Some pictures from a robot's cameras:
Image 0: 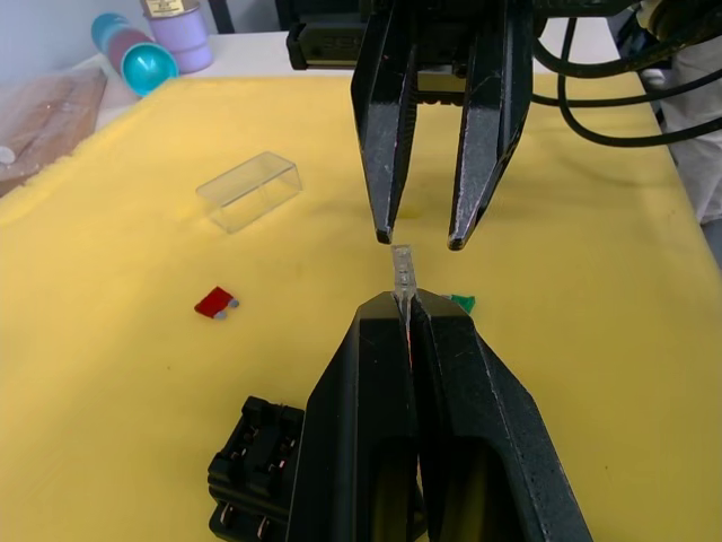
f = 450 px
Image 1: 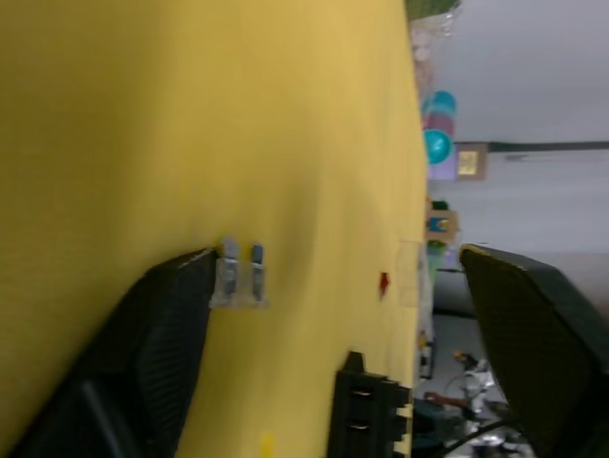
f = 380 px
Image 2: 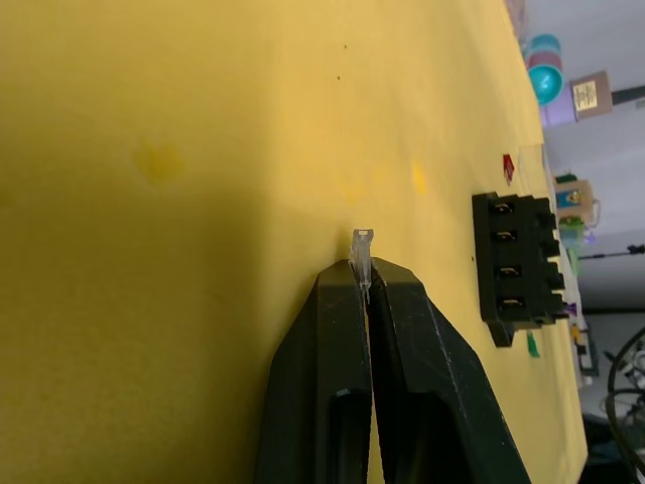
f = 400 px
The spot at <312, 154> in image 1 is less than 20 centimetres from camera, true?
yep
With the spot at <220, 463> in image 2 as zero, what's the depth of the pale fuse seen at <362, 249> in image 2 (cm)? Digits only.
3.2
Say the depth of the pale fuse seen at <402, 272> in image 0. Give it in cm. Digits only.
9.7
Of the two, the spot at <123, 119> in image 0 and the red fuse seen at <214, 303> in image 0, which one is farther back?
spot at <123, 119> in image 0
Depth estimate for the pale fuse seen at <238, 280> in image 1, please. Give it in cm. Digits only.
10.2
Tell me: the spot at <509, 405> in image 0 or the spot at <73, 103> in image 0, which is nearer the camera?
spot at <509, 405> in image 0
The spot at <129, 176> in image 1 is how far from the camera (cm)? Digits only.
7.3
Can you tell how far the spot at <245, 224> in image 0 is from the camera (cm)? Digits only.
30.4
